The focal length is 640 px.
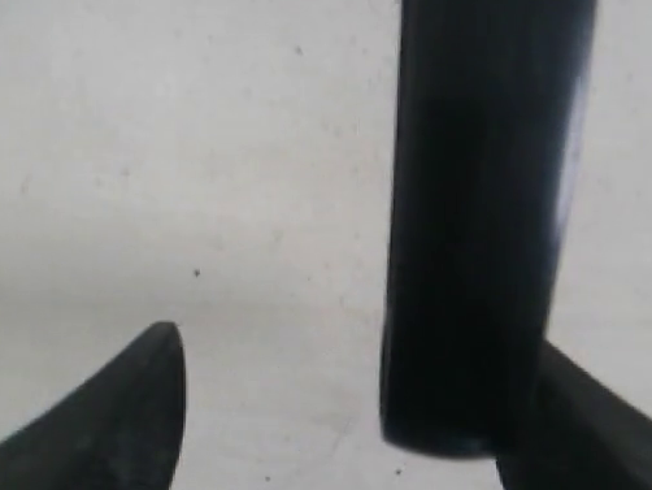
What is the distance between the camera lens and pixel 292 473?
16.5 centimetres

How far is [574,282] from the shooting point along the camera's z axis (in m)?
0.148

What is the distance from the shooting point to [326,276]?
0.153m

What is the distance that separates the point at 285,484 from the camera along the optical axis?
0.166 metres

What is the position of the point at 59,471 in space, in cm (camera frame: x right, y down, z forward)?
(-2.9, 2.4, 7.3)

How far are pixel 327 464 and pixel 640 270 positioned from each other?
88 mm

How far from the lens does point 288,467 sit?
0.165 meters

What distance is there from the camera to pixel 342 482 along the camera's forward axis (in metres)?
0.164

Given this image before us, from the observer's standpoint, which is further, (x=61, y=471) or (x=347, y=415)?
(x=347, y=415)

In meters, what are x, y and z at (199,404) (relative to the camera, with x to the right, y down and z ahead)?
(-0.031, 0.039, 0.164)

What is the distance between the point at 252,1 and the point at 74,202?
0.209 feet

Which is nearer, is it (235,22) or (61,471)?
(61,471)

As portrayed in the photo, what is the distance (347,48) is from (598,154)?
60 mm

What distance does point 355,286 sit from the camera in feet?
0.502

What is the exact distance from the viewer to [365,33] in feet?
0.455

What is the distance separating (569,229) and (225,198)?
80 mm

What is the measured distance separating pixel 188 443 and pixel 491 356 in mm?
107

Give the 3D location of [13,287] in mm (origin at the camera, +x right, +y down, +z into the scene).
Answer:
(-77, 10, 162)

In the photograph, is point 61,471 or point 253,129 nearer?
point 61,471

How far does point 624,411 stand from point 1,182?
0.461 ft

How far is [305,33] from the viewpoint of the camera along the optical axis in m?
0.140
